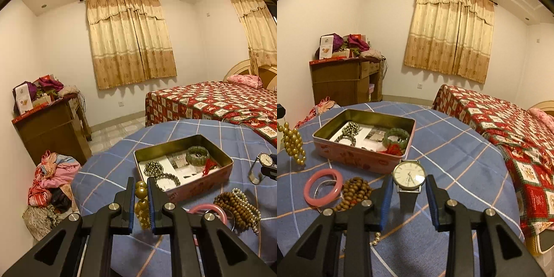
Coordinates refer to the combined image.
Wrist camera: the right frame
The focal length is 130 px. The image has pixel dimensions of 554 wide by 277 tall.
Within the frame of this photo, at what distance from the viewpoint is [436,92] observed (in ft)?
7.66

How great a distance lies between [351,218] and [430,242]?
13.3 centimetres

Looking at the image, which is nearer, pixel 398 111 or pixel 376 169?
pixel 376 169

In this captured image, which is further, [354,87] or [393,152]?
[354,87]

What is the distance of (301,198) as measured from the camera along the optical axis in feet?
0.44

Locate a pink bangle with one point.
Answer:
(323, 186)

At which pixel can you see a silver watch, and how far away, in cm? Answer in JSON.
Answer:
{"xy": [409, 176], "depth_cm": 11.9}

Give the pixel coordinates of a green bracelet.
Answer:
(396, 136)

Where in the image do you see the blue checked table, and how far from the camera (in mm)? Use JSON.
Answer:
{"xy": [454, 153], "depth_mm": 308}

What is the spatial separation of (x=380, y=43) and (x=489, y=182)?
2.45 metres

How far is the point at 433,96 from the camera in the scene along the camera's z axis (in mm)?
2394

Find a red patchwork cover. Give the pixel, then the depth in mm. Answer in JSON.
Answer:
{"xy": [518, 132], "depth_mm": 508}

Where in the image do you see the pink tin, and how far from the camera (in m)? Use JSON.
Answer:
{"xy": [360, 157], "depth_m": 0.210}

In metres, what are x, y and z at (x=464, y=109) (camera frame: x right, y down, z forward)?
(0.316, -0.186, 0.788)

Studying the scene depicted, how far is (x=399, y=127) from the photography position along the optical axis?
0.34m

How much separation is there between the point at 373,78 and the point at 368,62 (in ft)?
2.06

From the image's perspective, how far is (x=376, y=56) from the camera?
1.39m

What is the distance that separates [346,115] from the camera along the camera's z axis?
33.2 centimetres

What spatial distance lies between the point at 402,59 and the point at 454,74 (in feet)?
3.09

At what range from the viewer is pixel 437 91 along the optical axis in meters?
2.33

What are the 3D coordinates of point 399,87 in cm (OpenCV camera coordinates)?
(-27.5, -94.7, 227.9)

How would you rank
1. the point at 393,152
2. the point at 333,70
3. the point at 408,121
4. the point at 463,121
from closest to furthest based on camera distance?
1. the point at 393,152
2. the point at 408,121
3. the point at 463,121
4. the point at 333,70

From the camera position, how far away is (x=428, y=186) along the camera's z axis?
0.10 m
